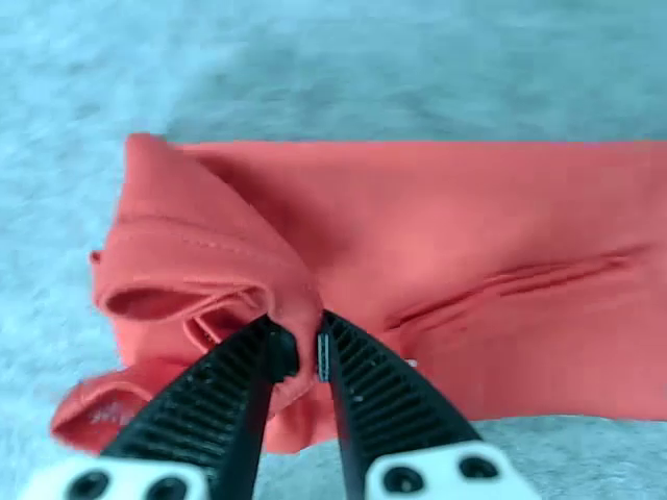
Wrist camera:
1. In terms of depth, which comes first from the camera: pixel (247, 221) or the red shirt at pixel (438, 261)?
pixel (247, 221)
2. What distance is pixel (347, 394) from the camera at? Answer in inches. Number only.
3.8
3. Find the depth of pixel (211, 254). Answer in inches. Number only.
4.9
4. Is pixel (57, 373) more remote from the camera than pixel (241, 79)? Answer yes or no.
Yes
